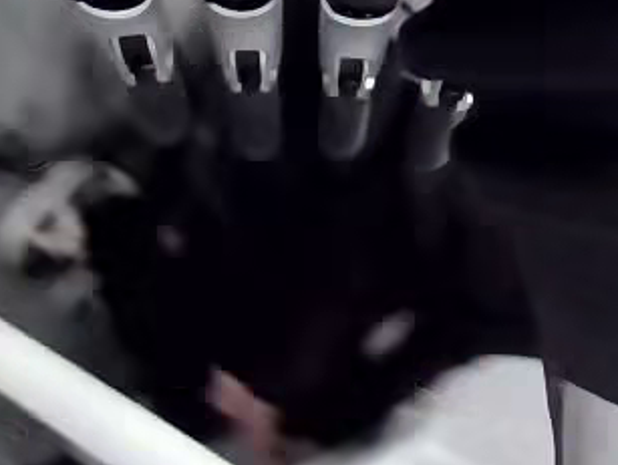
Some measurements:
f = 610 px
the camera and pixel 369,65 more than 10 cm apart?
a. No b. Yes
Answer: b
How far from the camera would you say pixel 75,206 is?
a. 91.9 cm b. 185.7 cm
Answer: a
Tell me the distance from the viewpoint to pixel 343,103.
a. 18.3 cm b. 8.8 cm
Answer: a
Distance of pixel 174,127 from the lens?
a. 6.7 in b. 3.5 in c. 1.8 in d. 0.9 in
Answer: a
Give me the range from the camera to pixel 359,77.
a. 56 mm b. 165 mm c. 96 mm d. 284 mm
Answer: b
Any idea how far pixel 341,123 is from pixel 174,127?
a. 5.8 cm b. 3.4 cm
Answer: a
